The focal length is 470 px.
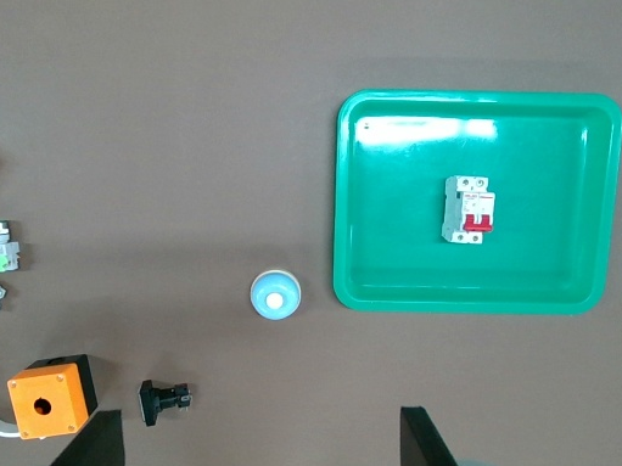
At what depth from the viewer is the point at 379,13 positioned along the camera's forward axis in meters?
0.563

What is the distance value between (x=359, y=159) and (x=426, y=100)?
103 mm

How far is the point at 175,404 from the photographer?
23.60 inches

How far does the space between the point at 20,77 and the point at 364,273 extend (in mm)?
487

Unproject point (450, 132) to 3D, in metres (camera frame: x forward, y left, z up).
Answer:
(0.582, -0.170, 0.123)

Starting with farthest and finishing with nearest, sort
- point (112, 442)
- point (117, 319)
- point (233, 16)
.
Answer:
1. point (117, 319)
2. point (233, 16)
3. point (112, 442)

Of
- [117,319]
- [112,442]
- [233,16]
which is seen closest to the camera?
[112,442]

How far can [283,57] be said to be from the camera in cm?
56.6

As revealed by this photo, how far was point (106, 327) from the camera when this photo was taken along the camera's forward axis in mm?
602

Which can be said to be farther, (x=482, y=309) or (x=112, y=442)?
(x=482, y=309)

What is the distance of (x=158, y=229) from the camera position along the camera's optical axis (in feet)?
1.929

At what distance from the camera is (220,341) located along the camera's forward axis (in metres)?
0.608

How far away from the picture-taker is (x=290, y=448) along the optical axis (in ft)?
2.065

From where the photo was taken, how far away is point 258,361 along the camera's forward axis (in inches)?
24.13

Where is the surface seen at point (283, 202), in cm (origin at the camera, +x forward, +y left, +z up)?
(58.8, 3.5, 3.7)

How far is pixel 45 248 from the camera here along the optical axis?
58.7 cm

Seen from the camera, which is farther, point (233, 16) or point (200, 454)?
point (200, 454)

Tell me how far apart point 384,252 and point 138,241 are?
31.2 centimetres

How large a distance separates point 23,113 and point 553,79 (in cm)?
64.5

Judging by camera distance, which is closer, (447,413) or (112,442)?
(112,442)

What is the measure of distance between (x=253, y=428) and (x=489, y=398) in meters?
0.318

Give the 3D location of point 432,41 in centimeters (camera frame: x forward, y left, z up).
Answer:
(56.9, -14.4, 22.7)

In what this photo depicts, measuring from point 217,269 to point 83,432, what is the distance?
472mm
